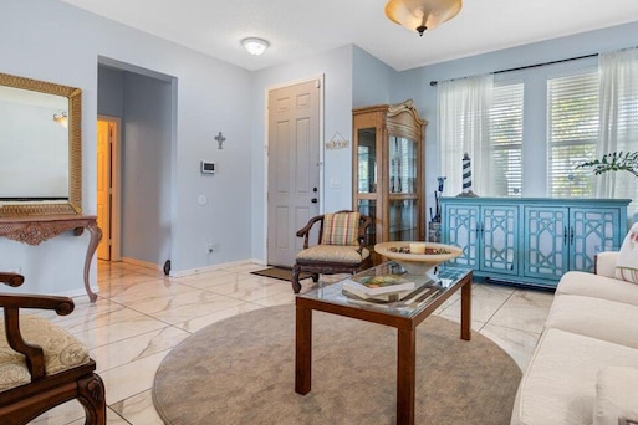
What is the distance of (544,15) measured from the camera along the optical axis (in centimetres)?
329

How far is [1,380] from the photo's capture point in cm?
123

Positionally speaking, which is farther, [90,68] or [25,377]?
[90,68]

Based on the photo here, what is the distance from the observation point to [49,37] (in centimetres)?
328

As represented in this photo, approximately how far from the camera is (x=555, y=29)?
357 cm

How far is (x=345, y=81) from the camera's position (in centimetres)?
413

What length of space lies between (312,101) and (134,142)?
253cm

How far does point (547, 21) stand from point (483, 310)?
2.91 m

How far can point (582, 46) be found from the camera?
11.9ft

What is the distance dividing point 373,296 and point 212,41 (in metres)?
3.66

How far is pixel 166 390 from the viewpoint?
1.88 metres

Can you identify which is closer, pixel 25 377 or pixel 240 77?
pixel 25 377

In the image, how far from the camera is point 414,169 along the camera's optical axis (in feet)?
14.8

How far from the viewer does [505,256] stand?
3711 millimetres

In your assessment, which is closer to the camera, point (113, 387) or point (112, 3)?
point (113, 387)

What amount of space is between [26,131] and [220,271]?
94.5 inches

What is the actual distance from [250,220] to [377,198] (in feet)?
6.64

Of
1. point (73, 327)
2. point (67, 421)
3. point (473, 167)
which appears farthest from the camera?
point (473, 167)

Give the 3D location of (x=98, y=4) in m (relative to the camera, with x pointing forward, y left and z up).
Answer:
(3.34, 2.04, 1.94)

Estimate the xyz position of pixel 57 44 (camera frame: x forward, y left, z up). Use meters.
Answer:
(3.33, 2.38, 1.55)

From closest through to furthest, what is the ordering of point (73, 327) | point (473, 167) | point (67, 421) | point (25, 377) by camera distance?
point (25, 377), point (67, 421), point (73, 327), point (473, 167)

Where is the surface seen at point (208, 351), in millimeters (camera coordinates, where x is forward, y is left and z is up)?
(2323, 684, -859)

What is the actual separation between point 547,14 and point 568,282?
2.70m
